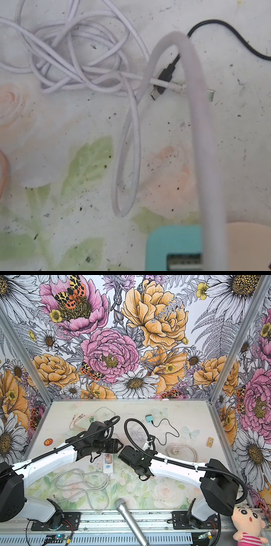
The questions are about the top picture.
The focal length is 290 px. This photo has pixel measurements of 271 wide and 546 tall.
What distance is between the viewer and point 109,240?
0.209 meters

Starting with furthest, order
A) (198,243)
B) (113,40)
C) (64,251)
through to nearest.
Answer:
(113,40) > (64,251) > (198,243)

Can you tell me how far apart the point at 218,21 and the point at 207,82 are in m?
0.050

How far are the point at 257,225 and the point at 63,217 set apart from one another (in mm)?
139

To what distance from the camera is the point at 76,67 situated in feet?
0.810

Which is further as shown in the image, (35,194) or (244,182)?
(35,194)

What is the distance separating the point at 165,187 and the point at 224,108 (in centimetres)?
7.0

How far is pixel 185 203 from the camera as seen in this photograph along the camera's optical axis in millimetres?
201

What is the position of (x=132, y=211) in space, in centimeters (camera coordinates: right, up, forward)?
(0.0, -5.1, 21.0)

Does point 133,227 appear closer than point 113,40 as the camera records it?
Yes

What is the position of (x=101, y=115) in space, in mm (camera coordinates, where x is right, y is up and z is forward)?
(-24, 14, 238)

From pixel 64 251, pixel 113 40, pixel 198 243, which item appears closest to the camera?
pixel 198 243

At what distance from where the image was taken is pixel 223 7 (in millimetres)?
235

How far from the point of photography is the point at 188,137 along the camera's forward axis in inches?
8.39

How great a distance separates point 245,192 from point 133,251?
0.087 metres

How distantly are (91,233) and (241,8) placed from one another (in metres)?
0.202

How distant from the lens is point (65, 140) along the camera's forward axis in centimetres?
24.1

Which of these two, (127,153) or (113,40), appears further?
(113,40)

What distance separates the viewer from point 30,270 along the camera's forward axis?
22.0cm

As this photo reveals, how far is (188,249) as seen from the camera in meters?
0.085

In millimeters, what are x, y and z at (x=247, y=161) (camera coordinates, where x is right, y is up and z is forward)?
(80, -18, 196)

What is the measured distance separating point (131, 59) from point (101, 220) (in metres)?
0.121

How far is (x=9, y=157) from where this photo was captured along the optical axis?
0.250 meters
